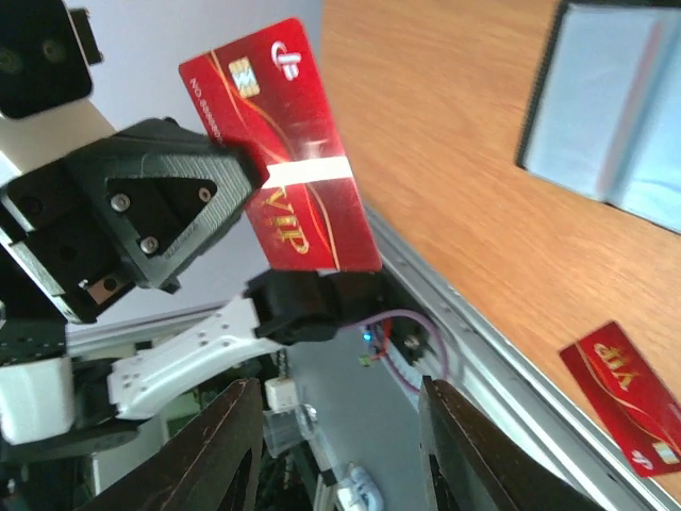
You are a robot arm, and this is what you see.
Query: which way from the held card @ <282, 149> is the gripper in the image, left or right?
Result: Right
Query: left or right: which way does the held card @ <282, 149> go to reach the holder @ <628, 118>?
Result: Right
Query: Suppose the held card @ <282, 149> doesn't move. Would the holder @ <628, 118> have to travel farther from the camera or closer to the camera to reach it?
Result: Closer
